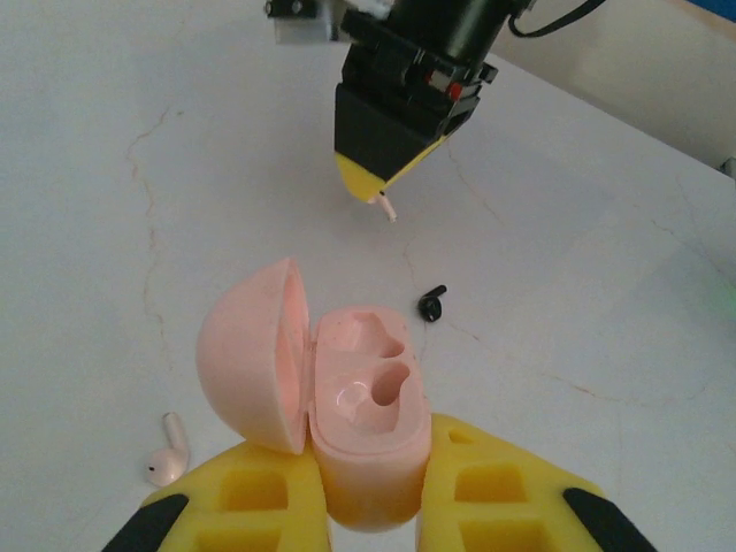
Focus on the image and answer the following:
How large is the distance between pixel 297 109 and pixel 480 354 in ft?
0.872

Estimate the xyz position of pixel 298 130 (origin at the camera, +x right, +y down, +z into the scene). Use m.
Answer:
(-0.060, -0.121, 0.383)

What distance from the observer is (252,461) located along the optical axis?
0.071 m

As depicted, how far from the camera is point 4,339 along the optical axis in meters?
0.217

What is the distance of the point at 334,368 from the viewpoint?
83 millimetres

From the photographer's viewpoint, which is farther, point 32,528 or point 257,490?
point 32,528

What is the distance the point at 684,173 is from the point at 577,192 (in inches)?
7.57

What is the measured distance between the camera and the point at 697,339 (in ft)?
1.136

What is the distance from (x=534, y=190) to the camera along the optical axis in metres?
0.418

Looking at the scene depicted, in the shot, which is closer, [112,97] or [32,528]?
[32,528]

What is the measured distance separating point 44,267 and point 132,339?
0.069 m

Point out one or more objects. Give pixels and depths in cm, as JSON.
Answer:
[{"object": "loose earbud", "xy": [169, 451], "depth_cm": 20.2}, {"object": "charging case", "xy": [362, 403], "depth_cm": 8.1}, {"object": "small earbud", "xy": [431, 305], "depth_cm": 28.8}]

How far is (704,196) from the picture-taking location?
0.499m

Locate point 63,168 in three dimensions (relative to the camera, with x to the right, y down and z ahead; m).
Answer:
(-0.199, -0.069, 0.292)

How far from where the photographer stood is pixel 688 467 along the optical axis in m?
0.272

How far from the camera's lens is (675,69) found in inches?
22.17

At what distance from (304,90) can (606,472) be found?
38.7 centimetres

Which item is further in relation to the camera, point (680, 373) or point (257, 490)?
point (680, 373)
